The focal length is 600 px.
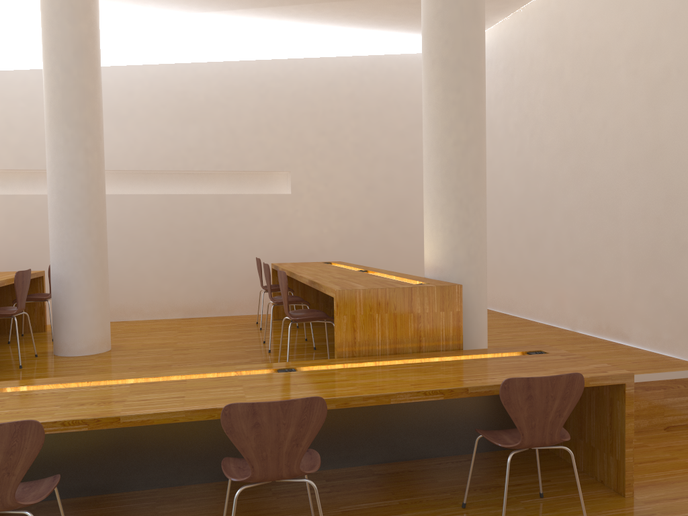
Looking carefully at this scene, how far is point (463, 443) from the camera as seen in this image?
3452mm

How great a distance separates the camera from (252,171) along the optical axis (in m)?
6.84

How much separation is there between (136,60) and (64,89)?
2.20 meters

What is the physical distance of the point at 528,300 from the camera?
612 centimetres

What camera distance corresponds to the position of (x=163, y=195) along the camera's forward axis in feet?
21.5

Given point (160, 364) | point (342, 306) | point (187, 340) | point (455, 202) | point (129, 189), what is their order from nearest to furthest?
point (342, 306) → point (455, 202) → point (160, 364) → point (187, 340) → point (129, 189)

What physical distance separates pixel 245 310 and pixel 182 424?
375 cm

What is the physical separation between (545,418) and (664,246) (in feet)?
8.04

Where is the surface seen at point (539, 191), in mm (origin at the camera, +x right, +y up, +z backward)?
(1926, 651, -5860)

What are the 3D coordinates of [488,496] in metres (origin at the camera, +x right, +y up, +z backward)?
(0.71, -1.16, -2.91)

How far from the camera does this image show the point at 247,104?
22.1 feet

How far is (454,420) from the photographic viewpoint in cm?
343

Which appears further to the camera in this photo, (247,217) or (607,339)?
(247,217)

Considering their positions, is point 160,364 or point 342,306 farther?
point 160,364

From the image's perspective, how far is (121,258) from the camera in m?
6.48

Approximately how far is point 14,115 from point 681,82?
612 cm

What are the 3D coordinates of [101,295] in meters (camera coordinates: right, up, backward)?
(-1.94, -0.30, -4.75)

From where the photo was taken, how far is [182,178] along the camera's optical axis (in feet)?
22.4

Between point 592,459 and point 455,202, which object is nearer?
point 592,459

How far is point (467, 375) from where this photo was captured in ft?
9.34

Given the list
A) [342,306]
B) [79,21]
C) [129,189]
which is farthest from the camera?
[129,189]

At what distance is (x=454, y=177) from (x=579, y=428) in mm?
1702

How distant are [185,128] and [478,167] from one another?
383cm
